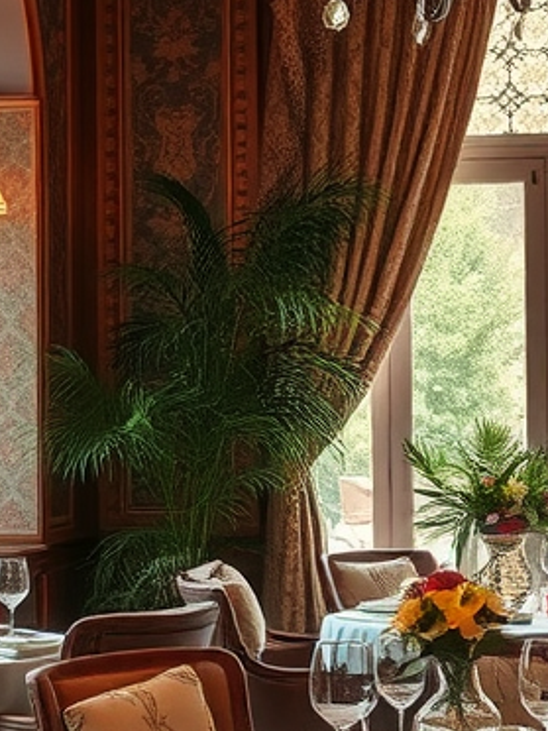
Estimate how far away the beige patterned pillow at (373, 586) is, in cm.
687.1
